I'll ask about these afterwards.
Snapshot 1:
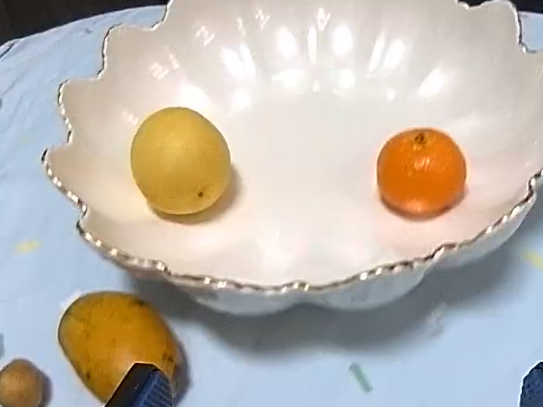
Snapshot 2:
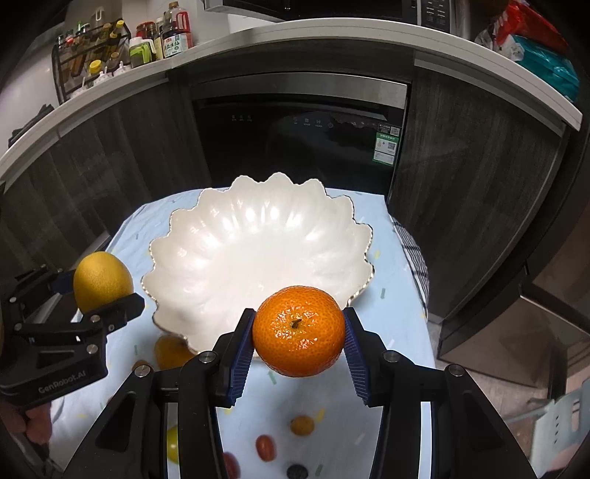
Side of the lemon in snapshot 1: left.
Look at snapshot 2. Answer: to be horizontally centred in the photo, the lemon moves right.
